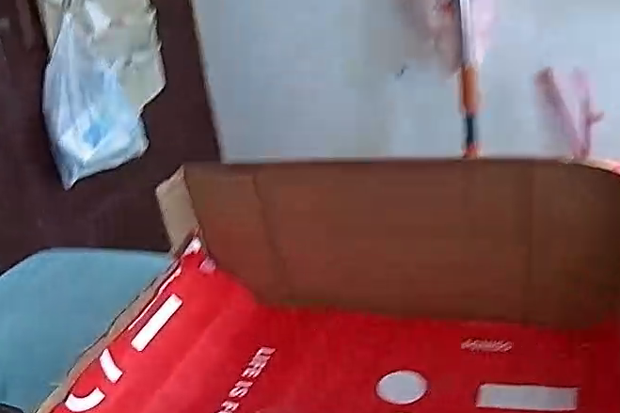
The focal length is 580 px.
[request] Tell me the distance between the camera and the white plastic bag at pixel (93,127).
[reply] roughly 0.948 m
